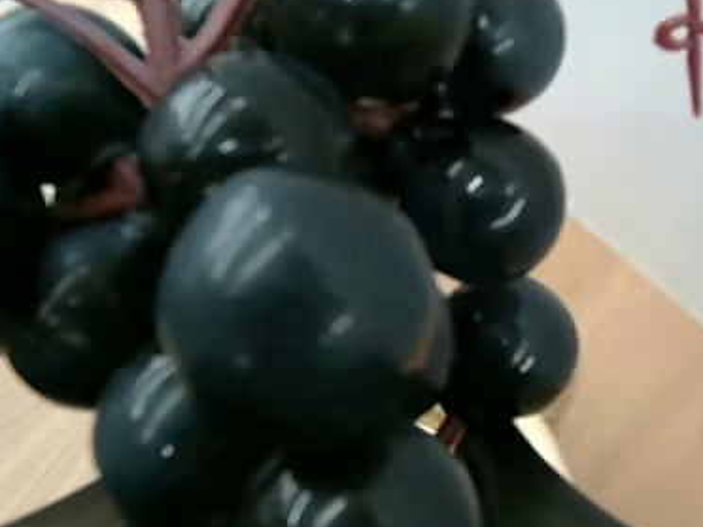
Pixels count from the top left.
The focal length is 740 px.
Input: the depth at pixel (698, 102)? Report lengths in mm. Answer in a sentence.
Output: Measured from the camera, pixel (698, 102) is 275 mm away.
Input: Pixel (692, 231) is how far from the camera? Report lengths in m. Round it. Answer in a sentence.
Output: Pixel (692, 231) has a depth from the camera of 0.34 m.
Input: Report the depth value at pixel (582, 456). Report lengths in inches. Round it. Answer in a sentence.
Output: Along the camera's viewing axis, pixel (582, 456) is 14 in out.
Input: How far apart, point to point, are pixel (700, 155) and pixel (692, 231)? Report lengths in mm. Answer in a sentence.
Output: Pixel (700, 155) and pixel (692, 231) sit about 52 mm from each other.
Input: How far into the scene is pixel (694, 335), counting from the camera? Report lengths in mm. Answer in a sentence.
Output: In this image, the depth of pixel (694, 335) is roughly 378 mm.
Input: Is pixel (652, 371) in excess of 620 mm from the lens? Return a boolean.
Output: false
